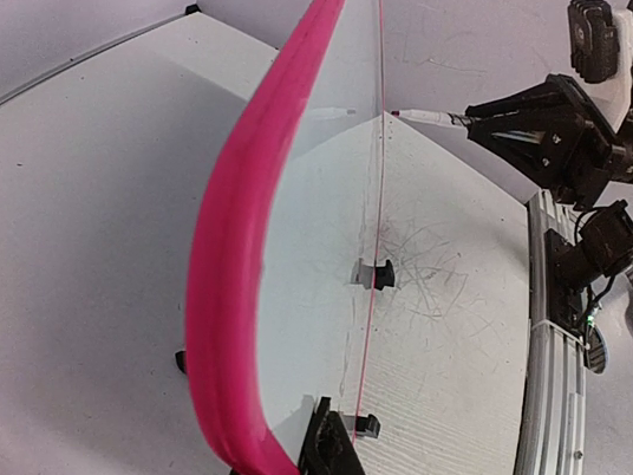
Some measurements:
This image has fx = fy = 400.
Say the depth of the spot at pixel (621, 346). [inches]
around 21.2 in
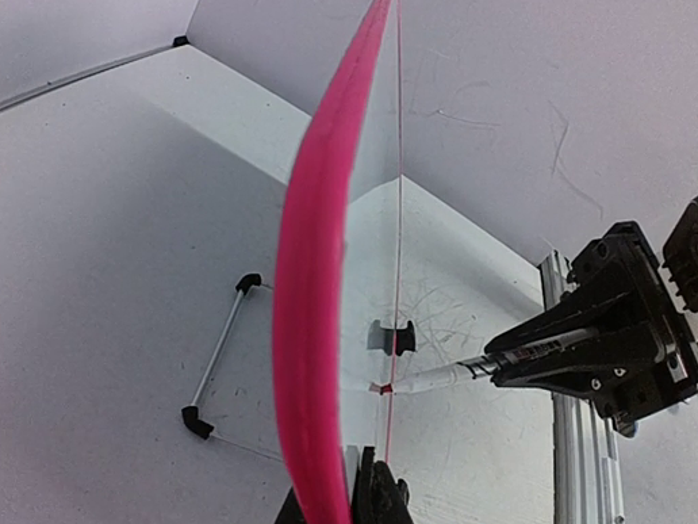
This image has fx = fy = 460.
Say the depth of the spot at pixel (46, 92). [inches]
around 17.3 in
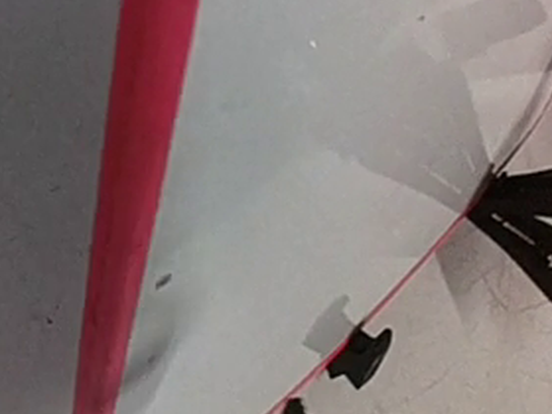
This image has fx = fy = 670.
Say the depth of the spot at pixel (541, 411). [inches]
around 17.4 in
